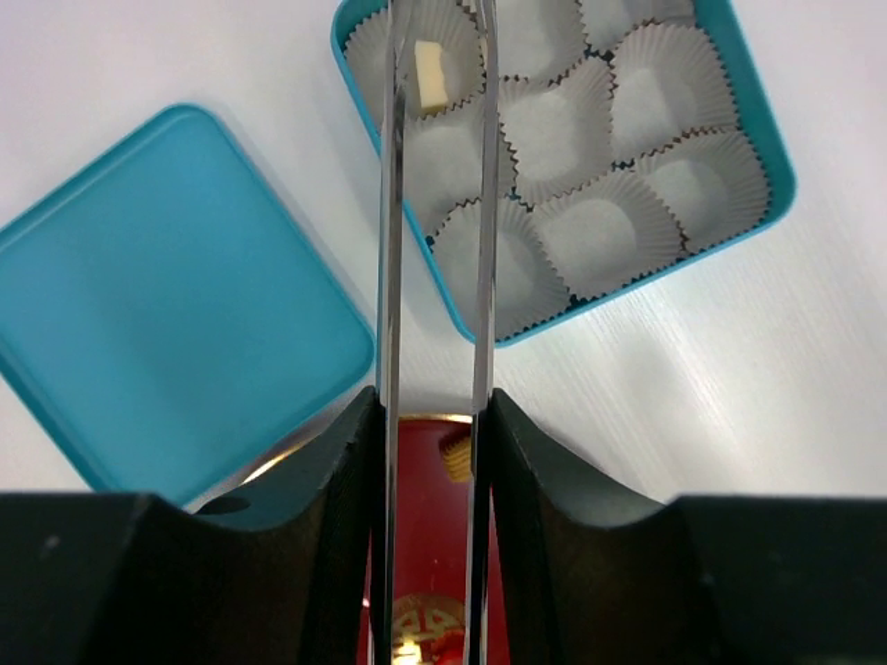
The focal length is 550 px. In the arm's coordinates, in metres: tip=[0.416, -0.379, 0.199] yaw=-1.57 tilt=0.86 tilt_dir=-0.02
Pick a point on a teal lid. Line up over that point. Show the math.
Teal lid: at (180, 329)
Spot straight below the gripper: (426, 361)
Error right in the image ≈ -0.144 m
Error up in the image ≈ 0.019 m
Image right, in the arm's axes = (cos(yaw), sin(yaw)) = (cos(-1.57), sin(-1.57)) = (0.001, -1.000)
Image up, in the arm's axes = (-sin(yaw), cos(yaw)) = (1.000, 0.001)
Move = error right × image right + error up × image up = -0.144 × (0.001, -1.000) + 0.019 × (1.000, 0.001) = (0.019, 0.144) m
New position = tip + move = (0.416, -0.379) + (0.019, 0.144) = (0.435, -0.235) m
Length of the move = √(0.019² + 0.144²) = 0.145 m
Lined up before the move (within 0.02 m)? 0.145 ≥ 0.02, so no
